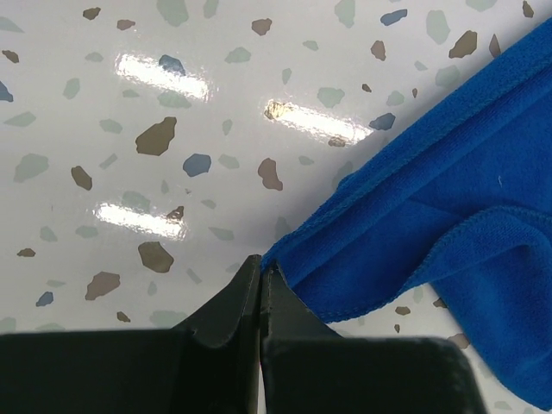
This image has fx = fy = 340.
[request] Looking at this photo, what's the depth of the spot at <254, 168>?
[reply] Its depth is about 19 cm.
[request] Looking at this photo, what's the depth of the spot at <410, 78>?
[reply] Its depth is about 19 cm.
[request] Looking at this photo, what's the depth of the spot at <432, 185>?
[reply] Its depth is about 20 cm.
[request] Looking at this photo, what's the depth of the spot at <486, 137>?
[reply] Its depth is about 19 cm.
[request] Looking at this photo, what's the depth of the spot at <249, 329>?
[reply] Its depth is about 8 cm.
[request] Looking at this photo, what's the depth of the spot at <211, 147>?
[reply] Its depth is about 19 cm.
